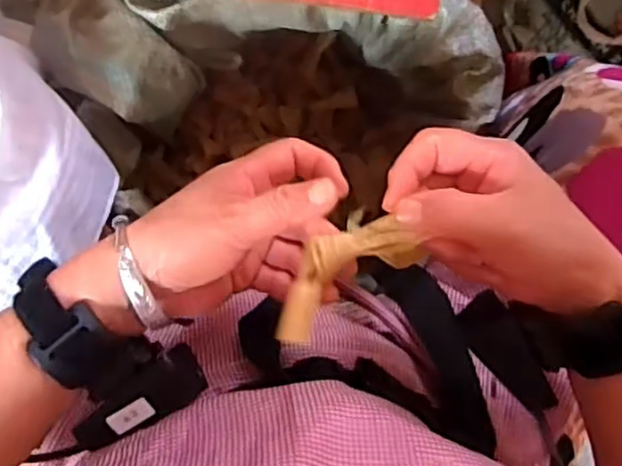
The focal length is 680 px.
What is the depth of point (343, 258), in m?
0.33
